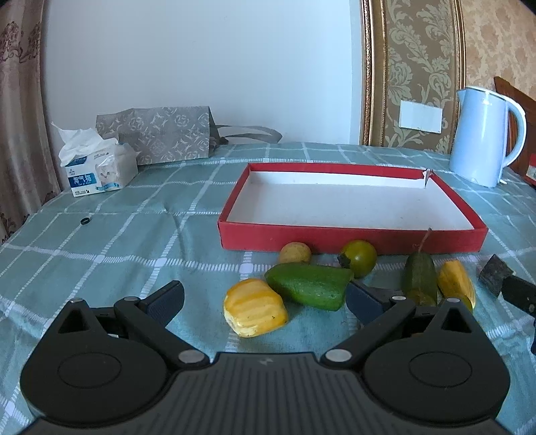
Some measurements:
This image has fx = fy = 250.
If this photo were mirrored left to right, would the part of the red tray at (352,238) end up on the right half?
a) yes b) no
b
The red tray at (352,238) would end up on which side, right or left, if the picture were turned through 180°?
a) left b) right
a
